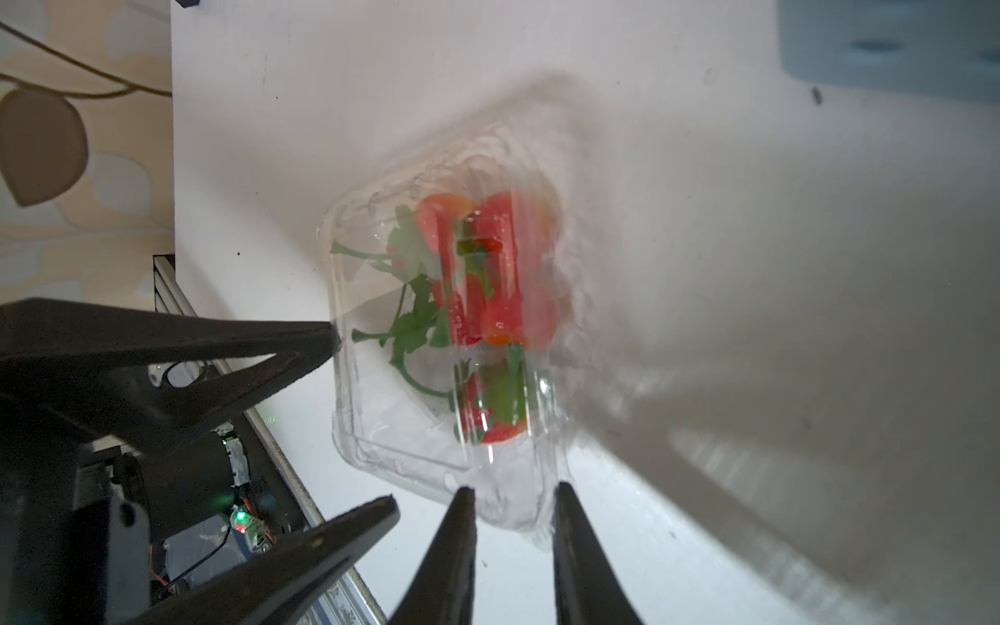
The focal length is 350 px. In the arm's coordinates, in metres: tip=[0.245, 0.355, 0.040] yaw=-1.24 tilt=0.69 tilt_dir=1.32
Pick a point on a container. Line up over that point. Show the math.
Container: at (449, 300)
Going straight down, the gripper lands at: (555, 459)
Offset right in the image: about -0.036 m
Offset up in the image: about 0.050 m
Image right, in the arm's axes = (cos(yaw), sin(yaw)) = (cos(-1.24), sin(-1.24)) = (0.325, -0.946)
Image up, in the arm's axes = (-sin(yaw), cos(yaw)) = (0.946, 0.325)
Move = offset right * image right + offset up * image up = -0.036 * (0.325, -0.946) + 0.050 * (0.946, 0.325) = (0.036, 0.050) m
New position = tip + move = (0.245, 0.355) + (0.036, 0.050) = (0.281, 0.405) m
Length of the move = sqrt(0.036^2 + 0.050^2) = 0.062 m
Lined up already (within 0.02 m)? 0.062 >= 0.02, so no
